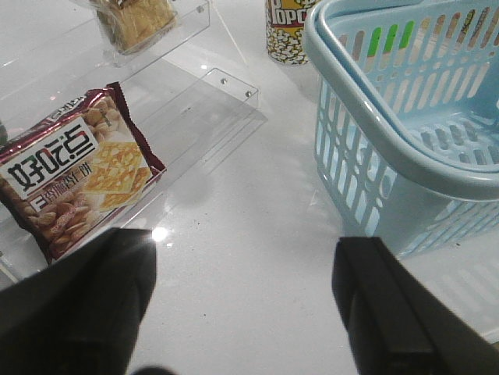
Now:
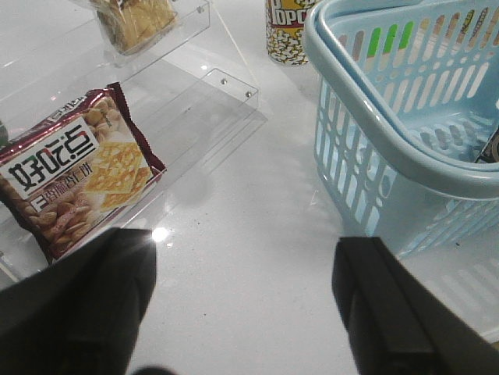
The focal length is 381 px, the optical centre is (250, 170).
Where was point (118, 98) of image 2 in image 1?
[118, 98]
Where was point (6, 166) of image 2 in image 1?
[5, 166]
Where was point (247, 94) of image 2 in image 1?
[247, 93]
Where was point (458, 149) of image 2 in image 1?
[459, 149]
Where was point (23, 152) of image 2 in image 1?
[22, 152]
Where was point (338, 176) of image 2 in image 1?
[338, 177]
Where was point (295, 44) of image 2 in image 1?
[295, 43]
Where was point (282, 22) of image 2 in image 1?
[282, 21]
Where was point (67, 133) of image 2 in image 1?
[67, 133]
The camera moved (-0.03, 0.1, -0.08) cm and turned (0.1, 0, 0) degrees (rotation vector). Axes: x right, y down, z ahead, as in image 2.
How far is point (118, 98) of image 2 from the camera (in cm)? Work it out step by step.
In image 1: (118, 98)
Lens distortion: small
With the camera's turn undone = (118, 98) rotated by (-0.1, 0, 0) degrees = (118, 99)
Disparity in y = 99 - 98 = 1 px, too small to triangulate
Estimated depth ≈ 37.5 cm
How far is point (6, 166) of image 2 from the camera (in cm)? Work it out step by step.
In image 1: (5, 166)
Lens distortion: small
With the camera's turn undone = (5, 166) rotated by (-0.1, 0, 0) degrees = (5, 167)
Disparity in x = 5 - 6 = -1 px, too small to triangulate
Estimated depth ≈ 31.0 cm
